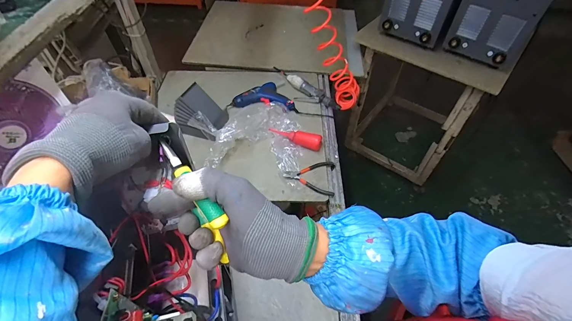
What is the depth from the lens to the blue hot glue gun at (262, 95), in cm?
104.7
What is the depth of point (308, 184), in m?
0.838
